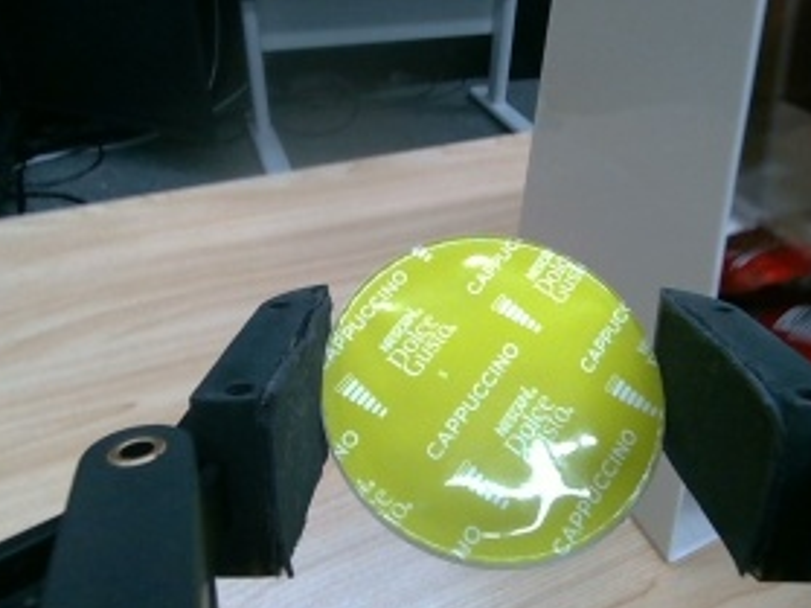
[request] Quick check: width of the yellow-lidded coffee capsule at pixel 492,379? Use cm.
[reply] 4.5
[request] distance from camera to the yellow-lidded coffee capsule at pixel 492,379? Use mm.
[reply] 83
